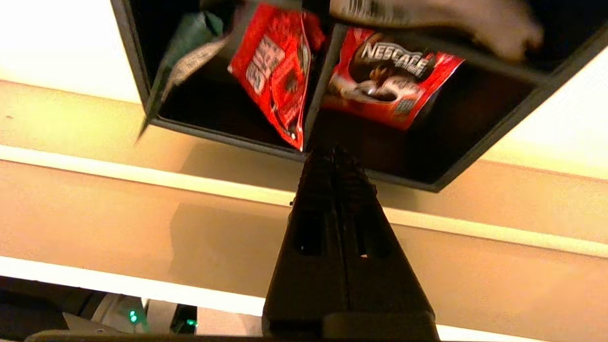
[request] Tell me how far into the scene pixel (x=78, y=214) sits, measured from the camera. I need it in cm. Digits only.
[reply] 17.1
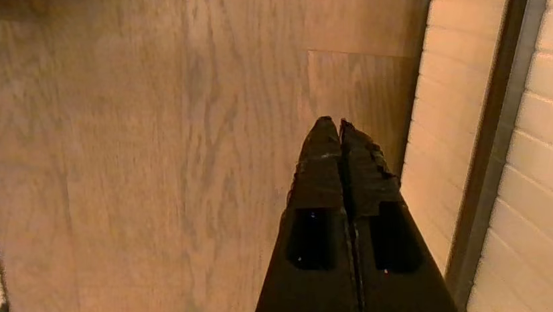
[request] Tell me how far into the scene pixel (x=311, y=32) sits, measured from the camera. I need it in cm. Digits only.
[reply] 47.4
